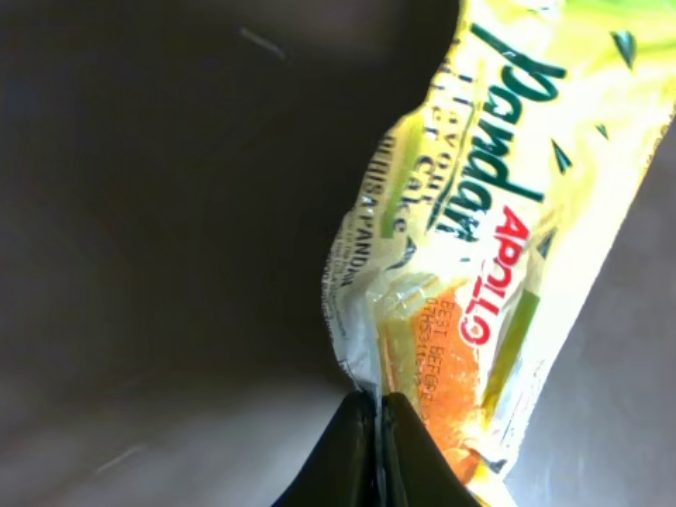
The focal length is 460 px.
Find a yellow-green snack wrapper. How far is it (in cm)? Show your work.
Pixel: (503, 175)
Endpoints: (377, 147), (607, 250)
Apparent size = sqrt((607 - 377)**2 + (250 - 147)**2) = 252 px
Actual size ~ 6.7 cm
Distance = focal length * actual size / apparent size = 460 * 6.7 / 252 = 12.2 cm
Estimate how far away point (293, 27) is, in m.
0.11
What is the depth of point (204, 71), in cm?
10.5
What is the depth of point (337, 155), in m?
0.11
